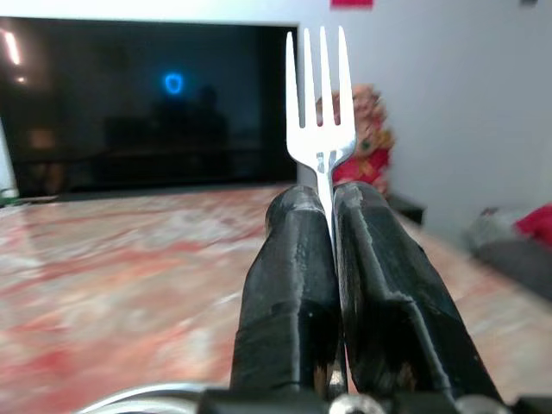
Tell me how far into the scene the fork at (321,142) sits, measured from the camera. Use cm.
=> 11.6 cm
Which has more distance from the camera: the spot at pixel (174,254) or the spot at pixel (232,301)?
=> the spot at pixel (174,254)
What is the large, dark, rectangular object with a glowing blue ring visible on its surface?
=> It appears to be a television or a similar display screen.
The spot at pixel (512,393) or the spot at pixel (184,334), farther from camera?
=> the spot at pixel (184,334)
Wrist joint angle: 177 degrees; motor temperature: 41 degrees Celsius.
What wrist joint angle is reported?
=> The reported wrist joint angle is 177 degrees.
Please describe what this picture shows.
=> A pair of black gripper fingers holds a metal fork upright above a blurred red and white marbled surface, with a dark screen and a red and gold figure in the background.
